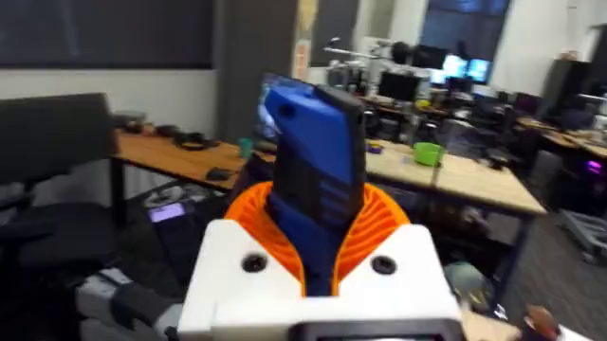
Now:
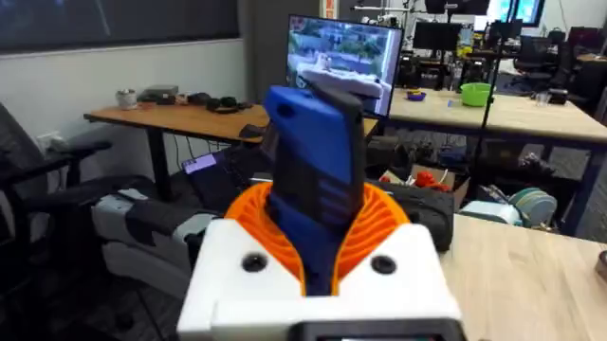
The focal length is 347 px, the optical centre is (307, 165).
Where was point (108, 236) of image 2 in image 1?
[88, 314]
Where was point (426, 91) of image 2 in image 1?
[384, 144]
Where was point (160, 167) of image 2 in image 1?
[117, 192]
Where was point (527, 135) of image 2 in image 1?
[469, 199]
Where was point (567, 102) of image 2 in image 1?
[505, 169]
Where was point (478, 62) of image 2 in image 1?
[431, 125]
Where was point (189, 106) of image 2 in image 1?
[155, 138]
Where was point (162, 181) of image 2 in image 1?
[117, 207]
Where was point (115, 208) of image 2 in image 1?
[100, 291]
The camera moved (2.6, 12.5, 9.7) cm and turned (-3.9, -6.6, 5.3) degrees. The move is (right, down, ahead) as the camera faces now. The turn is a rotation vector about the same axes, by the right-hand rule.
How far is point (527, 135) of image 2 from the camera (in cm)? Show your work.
Match in image 1: (469, 199)
Lens distortion: small
With the camera's turn undone = (469, 199) rotated by (3.9, 6.6, -5.3) degrees = (522, 159)
Shift in y = 159 − 135 = 24 px
Pixels from centre = 159 − 165 = -6 px
Depth = (focal length × move down − pixels from centre × move ahead) ÷ shift = (347 × 12.5 − (-6) × 9.7) ÷ 24 = (4337.5 − (-58.2)) ÷ 24 = 4395.7 ÷ 24 = 183.2 cm
